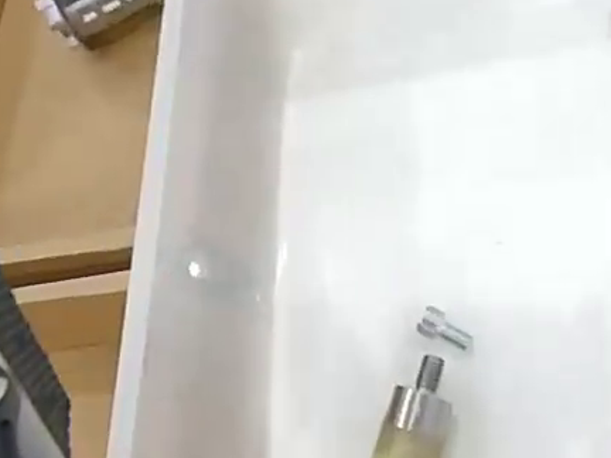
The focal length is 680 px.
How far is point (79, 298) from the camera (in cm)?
27.0
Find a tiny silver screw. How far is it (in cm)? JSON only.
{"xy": [443, 330], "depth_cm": 27.3}
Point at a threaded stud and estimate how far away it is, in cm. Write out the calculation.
Pixel: (412, 444)
Endpoints: (379, 431), (446, 450)
Span in pixels = sqrt((446 - 379)^2 + (450 - 431)^2) = 70 px
Physical span: about 2.5 cm
Distance = focal length * physical span / span in pixels = 680 * 2.5 / 70 = 24.3 cm
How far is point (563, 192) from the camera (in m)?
0.286
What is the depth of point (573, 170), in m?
0.288
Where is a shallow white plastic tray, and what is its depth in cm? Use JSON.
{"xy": [183, 120], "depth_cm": 25.7}
